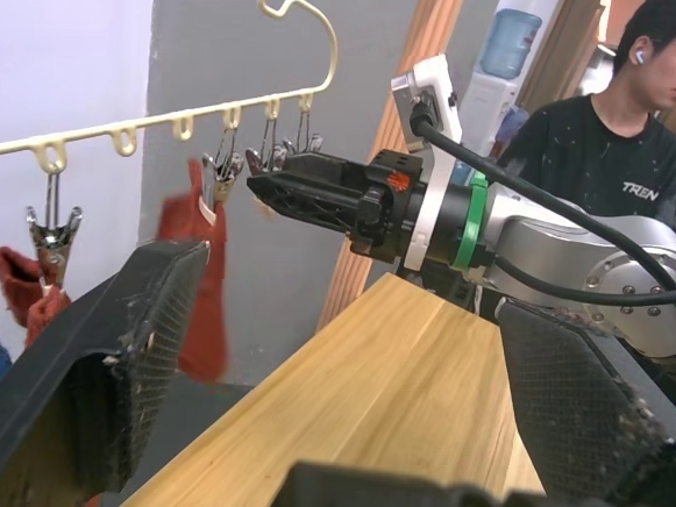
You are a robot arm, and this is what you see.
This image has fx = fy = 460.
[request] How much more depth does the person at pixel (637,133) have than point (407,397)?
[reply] How much farther the person at pixel (637,133) is than point (407,397) from the camera: 19.8 inches.
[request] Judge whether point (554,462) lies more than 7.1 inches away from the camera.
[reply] no
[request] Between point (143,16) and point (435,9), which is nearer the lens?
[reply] In this photo, of point (435,9) and point (143,16), the one closer to the camera is point (435,9).
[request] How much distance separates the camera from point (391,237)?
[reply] From the viewpoint of this photo, point (391,237) is 10.4 inches away.
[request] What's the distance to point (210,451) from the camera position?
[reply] From the viewpoint of this photo, point (210,451) is 14.7 inches away.
